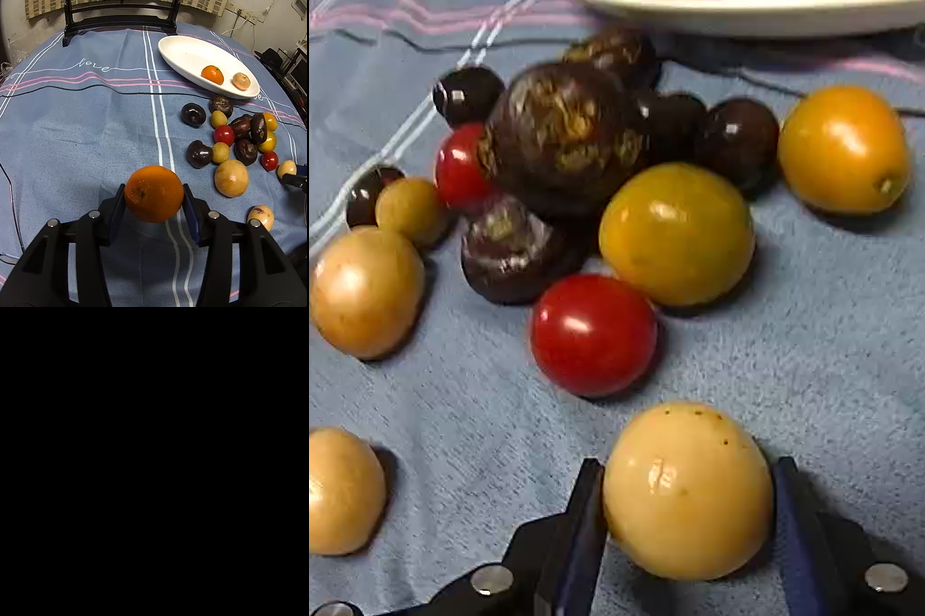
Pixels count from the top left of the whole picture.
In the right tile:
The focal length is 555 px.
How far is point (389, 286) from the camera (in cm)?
16.3
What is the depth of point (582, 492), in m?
0.103
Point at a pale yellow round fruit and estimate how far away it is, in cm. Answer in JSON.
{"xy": [689, 491], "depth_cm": 10.0}
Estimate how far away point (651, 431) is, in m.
0.108
